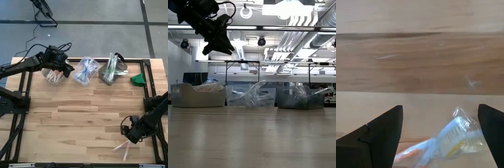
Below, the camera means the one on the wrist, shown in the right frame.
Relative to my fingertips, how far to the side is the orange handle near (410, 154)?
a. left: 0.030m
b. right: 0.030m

a.

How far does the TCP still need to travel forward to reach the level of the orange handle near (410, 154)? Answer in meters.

0.021m

